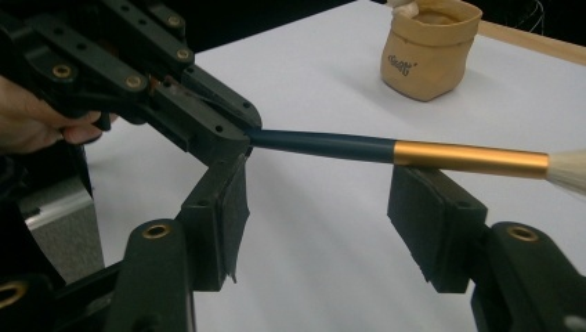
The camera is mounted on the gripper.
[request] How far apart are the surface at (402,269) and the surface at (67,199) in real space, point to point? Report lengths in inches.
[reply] 53.1
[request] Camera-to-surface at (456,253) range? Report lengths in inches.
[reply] 2.8
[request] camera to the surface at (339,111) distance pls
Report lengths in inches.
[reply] 12.2
